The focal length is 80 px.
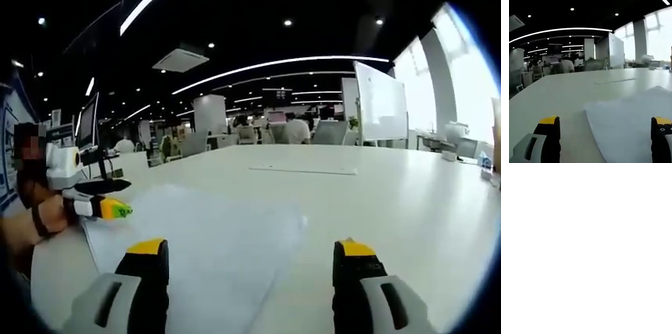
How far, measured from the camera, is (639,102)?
0.20 metres

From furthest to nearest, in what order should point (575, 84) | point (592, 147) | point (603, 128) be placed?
point (575, 84) > point (603, 128) > point (592, 147)

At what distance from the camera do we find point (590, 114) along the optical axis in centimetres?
17.6

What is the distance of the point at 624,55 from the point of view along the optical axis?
6.399 feet

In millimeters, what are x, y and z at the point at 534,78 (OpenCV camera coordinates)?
(-2305, -107, 2855)

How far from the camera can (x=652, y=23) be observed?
5.663 feet

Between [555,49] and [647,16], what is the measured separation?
138.79 inches

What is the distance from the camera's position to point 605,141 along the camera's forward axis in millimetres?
99

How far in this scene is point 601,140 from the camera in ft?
0.34

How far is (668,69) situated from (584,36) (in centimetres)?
523.1

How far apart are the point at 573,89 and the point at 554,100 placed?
0.12 meters

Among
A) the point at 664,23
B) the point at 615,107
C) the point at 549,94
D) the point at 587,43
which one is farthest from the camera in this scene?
the point at 587,43

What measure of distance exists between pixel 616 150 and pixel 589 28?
14.331 ft

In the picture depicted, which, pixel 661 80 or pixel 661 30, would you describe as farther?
pixel 661 30

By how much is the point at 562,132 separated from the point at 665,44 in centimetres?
285.3

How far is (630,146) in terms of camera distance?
0.08 metres

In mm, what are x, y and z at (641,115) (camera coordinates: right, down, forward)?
(104, 74, 144)

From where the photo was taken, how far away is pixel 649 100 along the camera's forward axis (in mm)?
199

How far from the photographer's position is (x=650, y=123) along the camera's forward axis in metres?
0.11

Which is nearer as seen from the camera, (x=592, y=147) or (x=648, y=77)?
(x=592, y=147)

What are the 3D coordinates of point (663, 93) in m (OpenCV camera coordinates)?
(0.264, 0.046, 0.218)

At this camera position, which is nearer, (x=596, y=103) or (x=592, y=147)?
(x=592, y=147)

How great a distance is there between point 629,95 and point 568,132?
21.8cm
